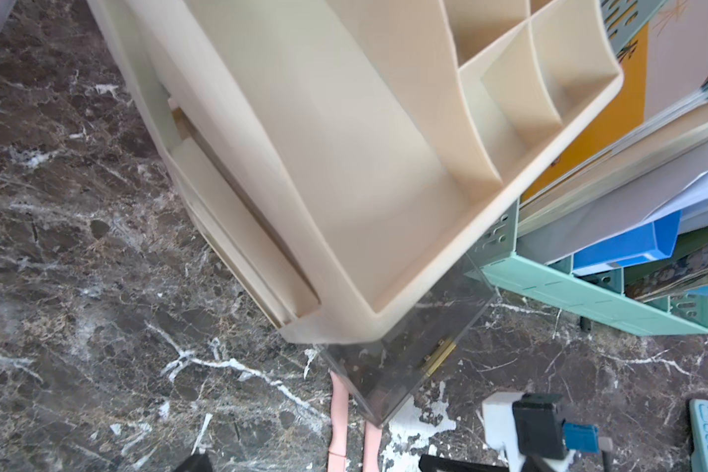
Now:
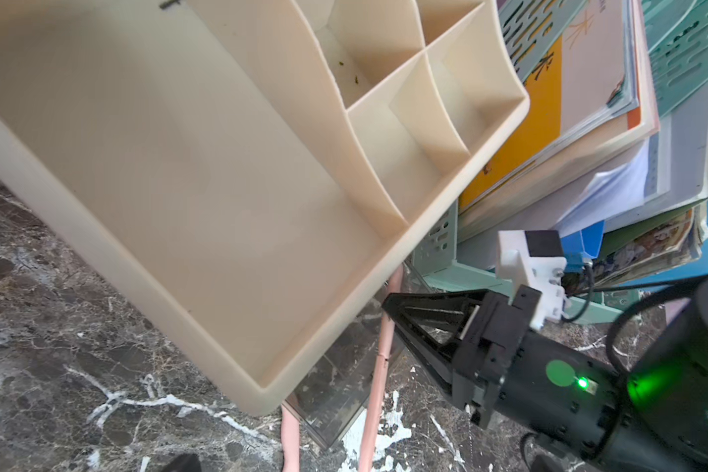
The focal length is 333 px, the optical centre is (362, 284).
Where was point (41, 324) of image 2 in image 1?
[128, 282]
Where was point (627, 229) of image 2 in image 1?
[705, 231]
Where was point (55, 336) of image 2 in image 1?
[139, 294]
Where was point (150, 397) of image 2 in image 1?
[216, 359]
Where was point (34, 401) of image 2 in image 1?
[118, 351]
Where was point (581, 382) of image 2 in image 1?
moved
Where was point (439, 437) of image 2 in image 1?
[484, 433]
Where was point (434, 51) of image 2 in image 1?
[536, 21]
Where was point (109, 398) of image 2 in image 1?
[180, 356]
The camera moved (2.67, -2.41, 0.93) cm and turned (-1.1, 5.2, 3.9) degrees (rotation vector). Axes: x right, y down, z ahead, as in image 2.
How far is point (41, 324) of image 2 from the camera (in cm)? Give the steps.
Same point in image 1: (128, 282)
Lens distortion: small
Corrected for the turn = (128, 282) rotated by (1.1, -5.2, -3.9) degrees = (80, 293)
Shift in x = 80 - 41 = 39 px
Pixels from centre = 80 - 362 = -282 px
Depth = (focal length × move right - pixels from centre × move ahead) / shift = (333 × 2.67 - (-282) × 0.93) / 39 = (889.11 - (-262.26)) / 39 = 1151.37 / 39 = 29.5 cm
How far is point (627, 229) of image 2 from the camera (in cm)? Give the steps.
Same point in image 1: (705, 231)
Lens distortion: small
Corrected for the turn = (705, 231) rotated by (1.1, -5.2, -3.9) degrees = (645, 209)
Shift in y = 209 - 229 = -20 px
Pixels from centre = 209 - 284 = -75 px
Depth = (focal length × move down - pixels from centre × move ahead) / shift = (333 × (-2.41) - (-75) × 0.93) / (-20) = (-802.53 - (-69.75)) / (-20) = -732.78 / (-20) = 36.6 cm
